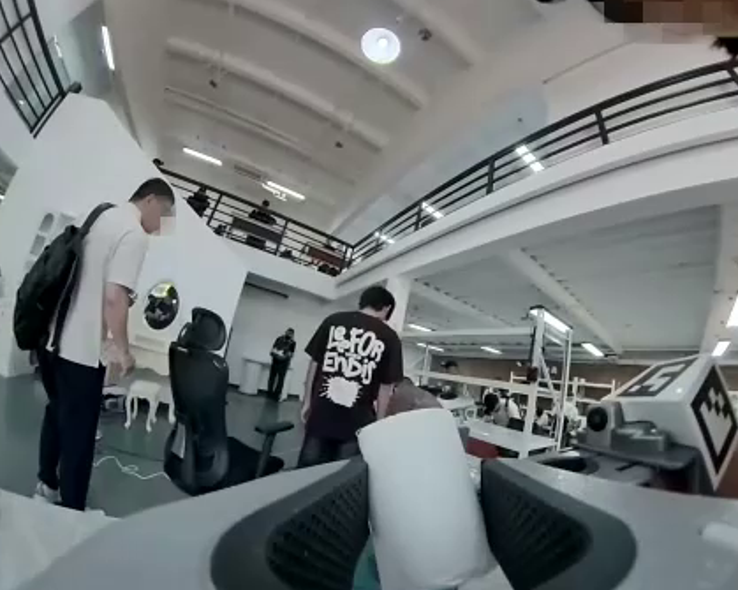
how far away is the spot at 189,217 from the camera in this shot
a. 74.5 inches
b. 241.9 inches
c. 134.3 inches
c

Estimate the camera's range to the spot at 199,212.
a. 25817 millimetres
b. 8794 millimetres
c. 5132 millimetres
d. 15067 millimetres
c

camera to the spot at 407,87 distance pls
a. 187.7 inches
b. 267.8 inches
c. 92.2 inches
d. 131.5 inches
a

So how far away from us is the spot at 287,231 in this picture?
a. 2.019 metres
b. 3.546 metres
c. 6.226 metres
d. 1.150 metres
c

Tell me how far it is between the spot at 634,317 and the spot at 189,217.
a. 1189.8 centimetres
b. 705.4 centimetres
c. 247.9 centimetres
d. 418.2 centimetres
b

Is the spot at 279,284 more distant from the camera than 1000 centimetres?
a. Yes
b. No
b

